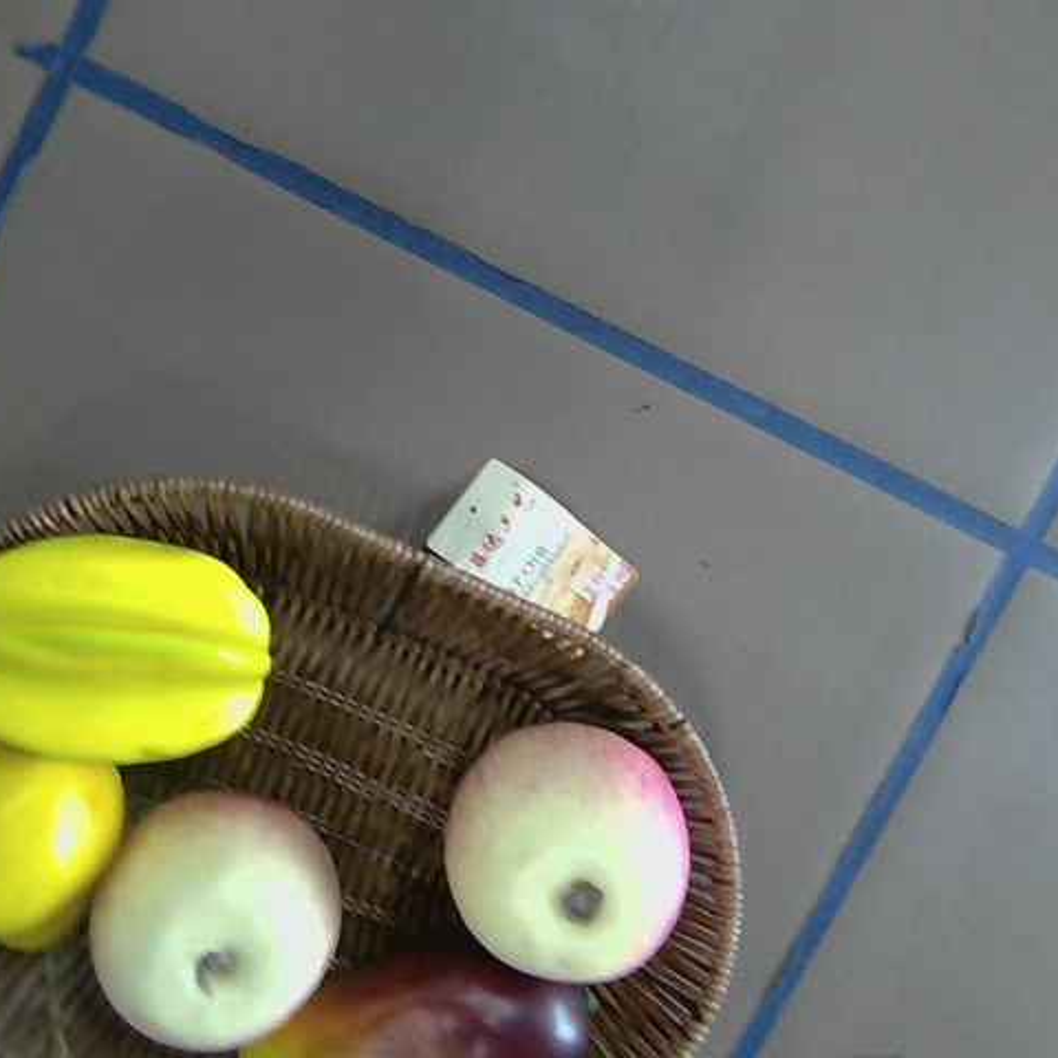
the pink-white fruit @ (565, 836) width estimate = 7.7 centimetres.
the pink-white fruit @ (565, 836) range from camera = 31.2 centimetres.
